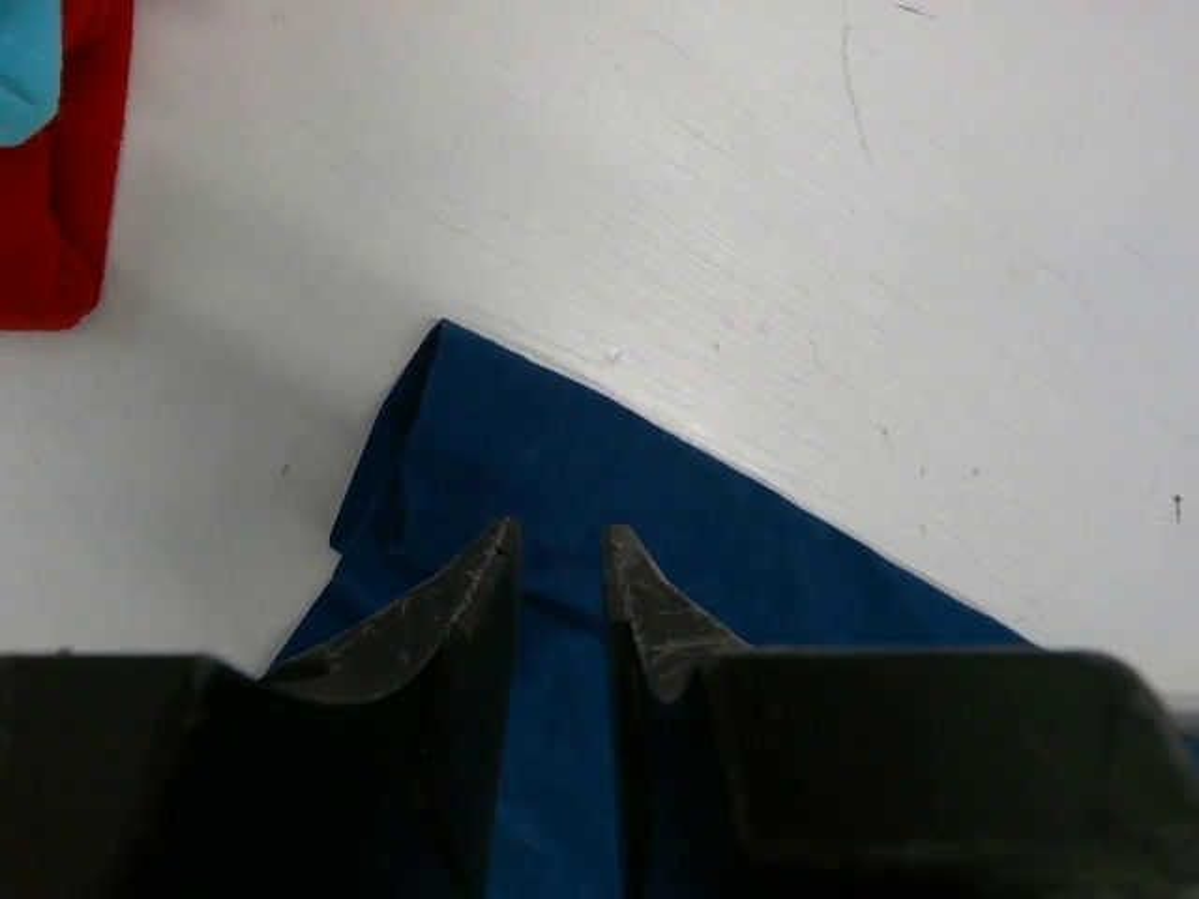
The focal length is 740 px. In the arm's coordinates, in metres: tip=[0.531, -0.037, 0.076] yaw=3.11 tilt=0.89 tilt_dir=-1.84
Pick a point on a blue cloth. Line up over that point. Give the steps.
Blue cloth: at (30, 79)
Spot straight below the gripper: (510, 510)
Gap right in the picture: about -0.094 m
Gap up in the picture: about 0.083 m
Picture right, in the arm's axes = (cos(yaw), sin(yaw)) = (cos(3.11), sin(3.11)) = (-1.000, 0.032)
Picture up, in the arm's axes = (-sin(yaw), cos(yaw)) = (-0.032, -1.000)
Move = gap right * picture right + gap up * picture up = -0.094 * (-1.000, 0.032) + 0.083 * (-0.032, -1.000) = (0.091, -0.086) m
Goal = tip + move = (0.531, -0.037) + (0.091, -0.086) = (0.622, -0.123) m
Distance to move = sqrt(0.091^2 + (-0.086)^2) = 0.125 m
Lined up to begin with (within 0.02 m)? 0.125 >= 0.02, so no
